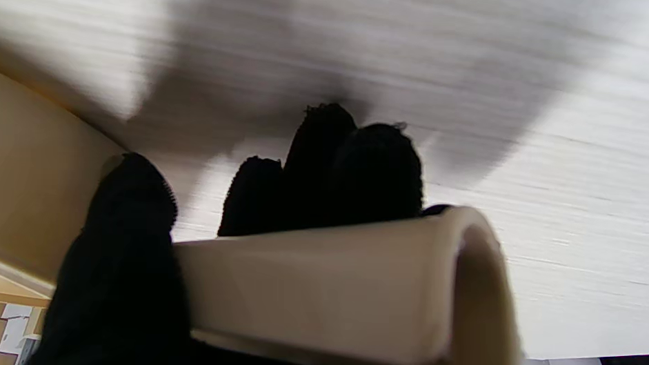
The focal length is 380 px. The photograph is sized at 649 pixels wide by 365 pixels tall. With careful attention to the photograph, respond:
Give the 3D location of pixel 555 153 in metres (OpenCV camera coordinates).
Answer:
(0.067, -0.008, 0.113)

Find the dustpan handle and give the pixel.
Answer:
(350,292)

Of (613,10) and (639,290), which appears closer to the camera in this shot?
(613,10)

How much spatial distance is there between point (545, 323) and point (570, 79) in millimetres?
334

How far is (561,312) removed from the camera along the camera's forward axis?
30.0 cm

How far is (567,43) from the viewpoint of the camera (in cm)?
7.9

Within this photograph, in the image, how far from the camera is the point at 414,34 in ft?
0.262

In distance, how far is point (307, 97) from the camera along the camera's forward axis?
96 millimetres

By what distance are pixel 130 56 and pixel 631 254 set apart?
0.218 m

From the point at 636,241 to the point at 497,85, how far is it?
127 mm

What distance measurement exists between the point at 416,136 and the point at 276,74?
4.5cm

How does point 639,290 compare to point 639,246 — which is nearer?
point 639,246

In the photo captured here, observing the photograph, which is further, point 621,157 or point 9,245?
point 621,157

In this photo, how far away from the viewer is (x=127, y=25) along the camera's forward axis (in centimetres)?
8.4

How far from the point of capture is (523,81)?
0.089 meters

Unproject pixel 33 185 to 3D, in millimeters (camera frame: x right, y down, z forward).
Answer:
(-69, 1, 86)

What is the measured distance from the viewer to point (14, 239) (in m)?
0.082

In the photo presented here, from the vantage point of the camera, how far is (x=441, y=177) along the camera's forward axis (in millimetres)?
131
